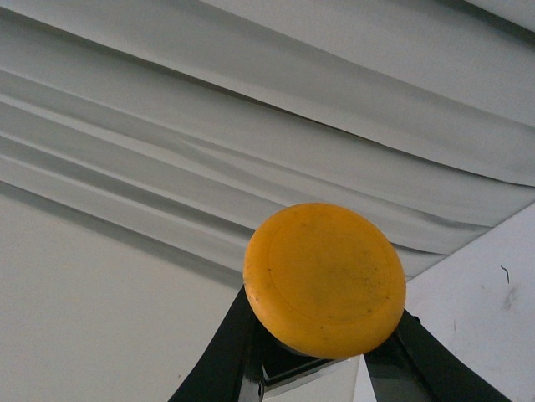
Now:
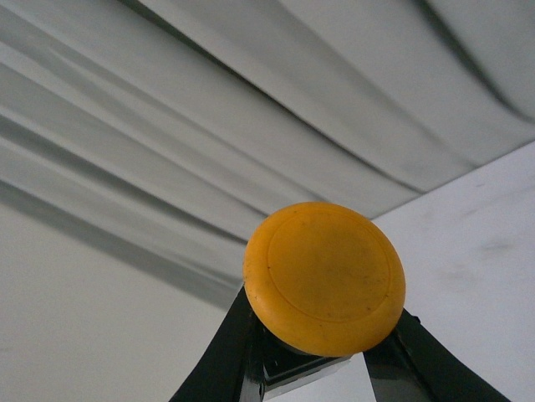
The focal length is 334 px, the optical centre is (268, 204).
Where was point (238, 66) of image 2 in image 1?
[317, 116]
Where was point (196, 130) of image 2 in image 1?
[293, 175]
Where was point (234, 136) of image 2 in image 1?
[327, 174]
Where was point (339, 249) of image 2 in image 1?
moved
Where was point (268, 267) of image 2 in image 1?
moved
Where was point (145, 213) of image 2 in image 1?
hidden
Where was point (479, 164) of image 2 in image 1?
out of view
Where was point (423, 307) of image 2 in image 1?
out of view
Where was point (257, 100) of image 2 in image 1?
[342, 139]
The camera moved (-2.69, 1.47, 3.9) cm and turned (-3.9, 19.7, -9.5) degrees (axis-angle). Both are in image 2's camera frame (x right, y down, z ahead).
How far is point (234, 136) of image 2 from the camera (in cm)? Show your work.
Match in image 1: (327, 174)
Lens distortion: small
Corrected for the turn = (327, 174) rotated by (3.9, -19.7, 9.5) degrees = (218, 152)
Parallax in x = 218 − 234 = -16 px
Pixels from centre = 218 − 268 = -50 px
Depth = (focal length × move right − pixels from centre × move ahead) ÷ parallax = (334 × (-2.69) − (-50) × 3.9) ÷ (-16) = (-898.46 − (-195)) ÷ (-16) = -703.46 ÷ (-16) = 44.0 cm
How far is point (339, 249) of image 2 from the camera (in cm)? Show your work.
Match in image 1: it moved, so can't triangulate
Estimated depth ≈ 7.5 cm
